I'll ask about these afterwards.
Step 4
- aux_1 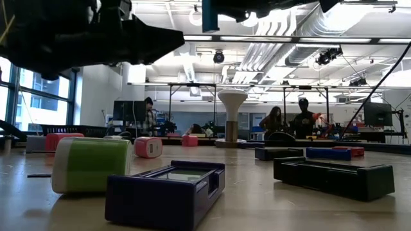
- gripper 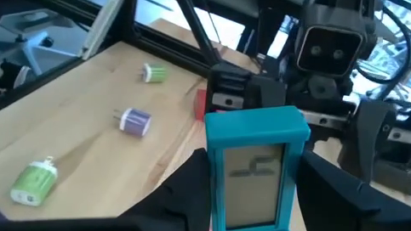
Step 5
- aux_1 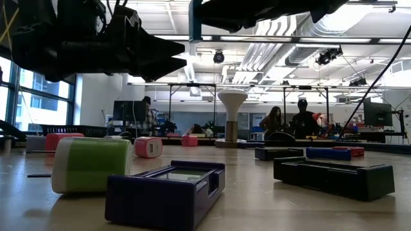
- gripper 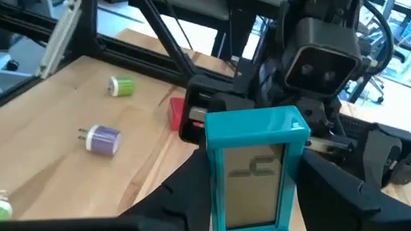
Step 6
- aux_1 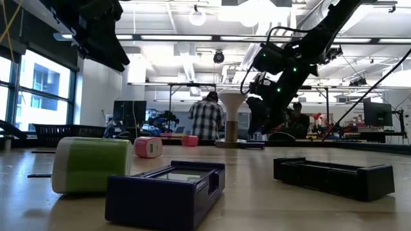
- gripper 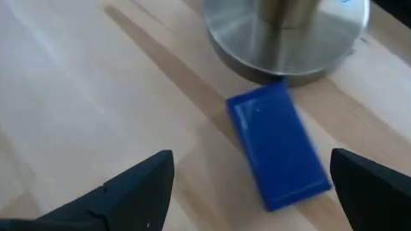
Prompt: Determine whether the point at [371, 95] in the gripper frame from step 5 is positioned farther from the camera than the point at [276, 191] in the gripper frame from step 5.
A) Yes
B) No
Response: A) Yes

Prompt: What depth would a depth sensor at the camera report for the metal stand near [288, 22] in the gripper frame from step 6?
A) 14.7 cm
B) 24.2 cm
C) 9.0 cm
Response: A) 14.7 cm

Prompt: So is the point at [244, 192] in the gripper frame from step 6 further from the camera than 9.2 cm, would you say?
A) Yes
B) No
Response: A) Yes

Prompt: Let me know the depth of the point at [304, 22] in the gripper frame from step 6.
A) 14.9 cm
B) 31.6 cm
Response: A) 14.9 cm

